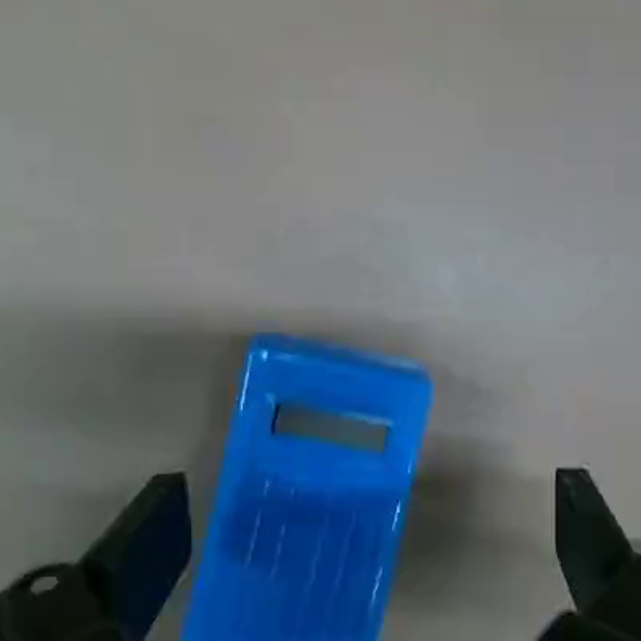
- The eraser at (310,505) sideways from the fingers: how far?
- 1.7 centimetres to the left
